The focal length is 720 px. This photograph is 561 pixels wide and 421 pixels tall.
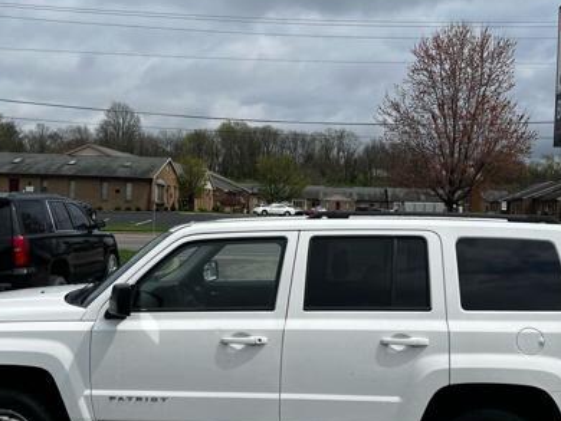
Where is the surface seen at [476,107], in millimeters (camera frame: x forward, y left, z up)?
(33314, -9156, 4819)

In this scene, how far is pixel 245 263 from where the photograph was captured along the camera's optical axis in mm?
4409

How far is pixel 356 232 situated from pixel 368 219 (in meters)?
0.17

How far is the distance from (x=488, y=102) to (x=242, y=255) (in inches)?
1224

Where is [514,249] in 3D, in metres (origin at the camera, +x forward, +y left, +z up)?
(4.01, -1.32, -0.22)

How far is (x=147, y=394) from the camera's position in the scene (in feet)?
13.4

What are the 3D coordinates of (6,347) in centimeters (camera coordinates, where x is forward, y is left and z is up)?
(419, 159, -80)

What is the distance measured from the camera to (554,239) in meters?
4.01

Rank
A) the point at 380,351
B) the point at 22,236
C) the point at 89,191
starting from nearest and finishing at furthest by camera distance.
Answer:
the point at 380,351, the point at 22,236, the point at 89,191

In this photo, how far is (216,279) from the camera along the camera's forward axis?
434 cm

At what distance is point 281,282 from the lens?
4.13 meters

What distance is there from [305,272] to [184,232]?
79 cm

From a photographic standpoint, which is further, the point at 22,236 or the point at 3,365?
the point at 22,236

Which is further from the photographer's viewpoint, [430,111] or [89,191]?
[89,191]

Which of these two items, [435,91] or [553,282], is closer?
[553,282]

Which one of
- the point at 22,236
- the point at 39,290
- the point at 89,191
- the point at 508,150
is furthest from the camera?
the point at 89,191

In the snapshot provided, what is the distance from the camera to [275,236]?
4.19 meters

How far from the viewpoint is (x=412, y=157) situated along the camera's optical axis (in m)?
33.9

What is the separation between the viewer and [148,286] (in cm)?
423

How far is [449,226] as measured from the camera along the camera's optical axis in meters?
4.11

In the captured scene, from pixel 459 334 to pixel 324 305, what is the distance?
2.50 ft

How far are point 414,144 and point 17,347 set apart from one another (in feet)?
103

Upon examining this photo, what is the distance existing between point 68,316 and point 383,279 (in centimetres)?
187
